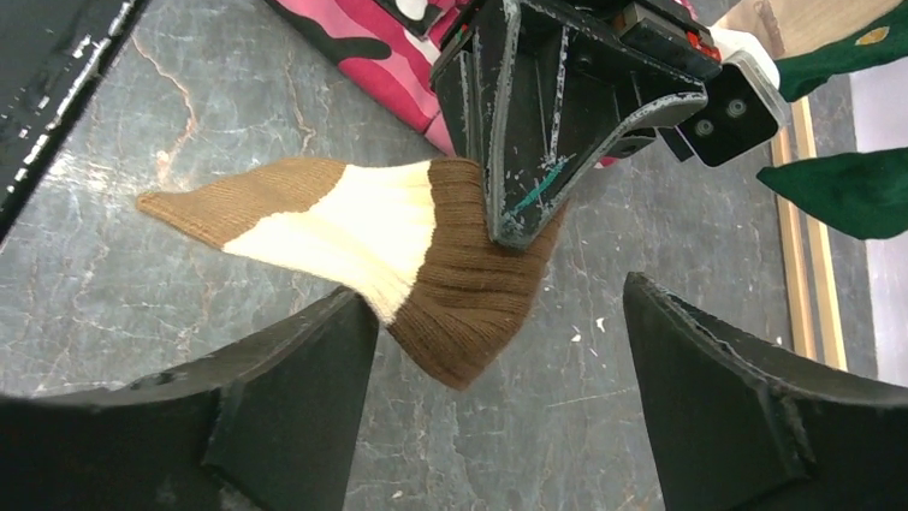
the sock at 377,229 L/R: Left.
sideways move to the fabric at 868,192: 0.181 m right.
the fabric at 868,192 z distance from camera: 0.256 m.
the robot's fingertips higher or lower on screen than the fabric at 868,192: Lower.
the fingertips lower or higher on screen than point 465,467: Higher.
